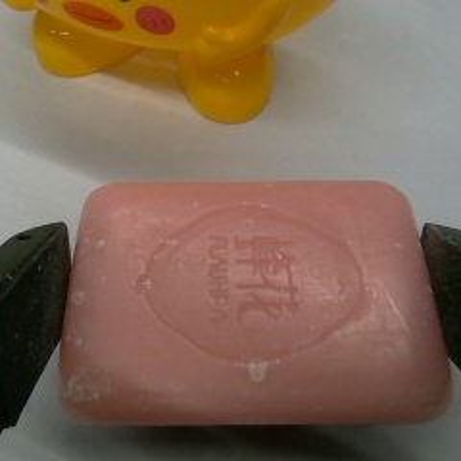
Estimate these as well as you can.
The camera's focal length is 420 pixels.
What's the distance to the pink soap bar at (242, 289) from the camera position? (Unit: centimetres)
7.3
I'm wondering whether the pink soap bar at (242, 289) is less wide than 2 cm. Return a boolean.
False
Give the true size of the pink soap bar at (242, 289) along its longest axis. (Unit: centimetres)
6.6
